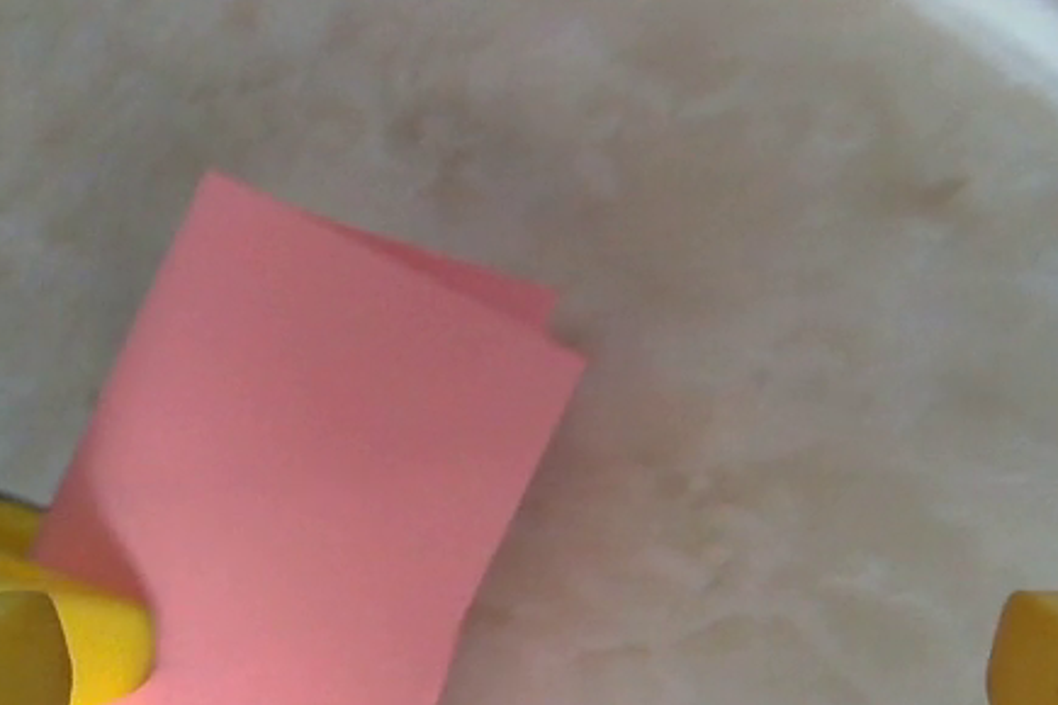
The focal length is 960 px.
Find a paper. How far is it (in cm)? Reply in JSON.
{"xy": [334, 402], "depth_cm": 19.8}
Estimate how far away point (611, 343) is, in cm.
24.6
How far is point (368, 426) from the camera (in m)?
0.197
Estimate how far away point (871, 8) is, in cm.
24.1
